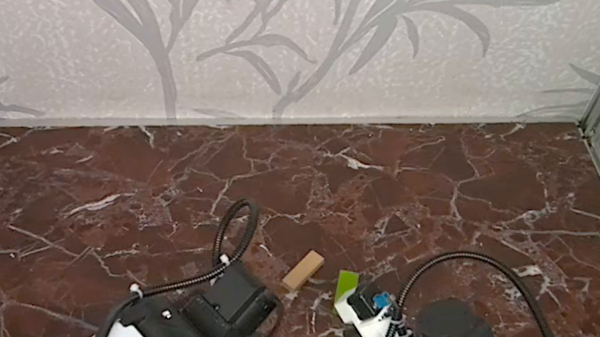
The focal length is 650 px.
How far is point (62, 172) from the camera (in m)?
1.173
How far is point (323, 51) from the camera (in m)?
1.169
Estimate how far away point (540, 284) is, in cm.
102.6
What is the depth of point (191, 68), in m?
1.189
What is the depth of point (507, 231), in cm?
108.9
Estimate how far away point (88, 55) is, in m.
1.166
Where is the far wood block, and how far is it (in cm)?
(305, 266), 102.7 cm
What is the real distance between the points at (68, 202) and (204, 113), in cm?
31.5
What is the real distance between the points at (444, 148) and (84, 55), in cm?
67.6
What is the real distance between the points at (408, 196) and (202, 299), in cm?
59.3
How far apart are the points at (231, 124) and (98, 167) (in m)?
0.260
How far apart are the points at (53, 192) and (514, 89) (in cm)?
87.0
